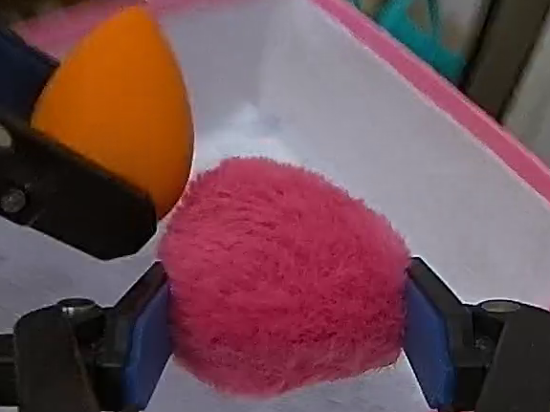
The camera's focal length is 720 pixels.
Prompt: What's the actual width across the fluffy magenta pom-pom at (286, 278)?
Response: Maybe 1.8 inches.

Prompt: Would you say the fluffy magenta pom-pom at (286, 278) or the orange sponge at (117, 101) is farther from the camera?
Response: The orange sponge, by depth.

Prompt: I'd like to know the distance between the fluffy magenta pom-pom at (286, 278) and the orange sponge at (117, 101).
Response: About 2.3 inches.

